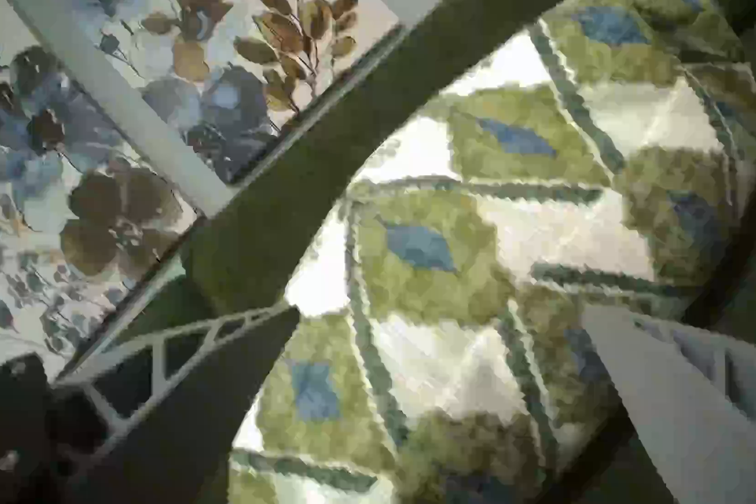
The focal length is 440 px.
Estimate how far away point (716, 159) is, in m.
0.22
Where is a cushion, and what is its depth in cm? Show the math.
Position in the image: (583, 166)
Opposite edges: (349, 183), (616, 404)
Size in the image = √((616 − 349)² + (404 − 183)²) = 347 px
True size ≈ 18.8 cm
Depth = focal length × true size / size in the image = 440 × 18.8 / 347 = 23.8 cm
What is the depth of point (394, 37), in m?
1.17
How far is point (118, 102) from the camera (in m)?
1.03
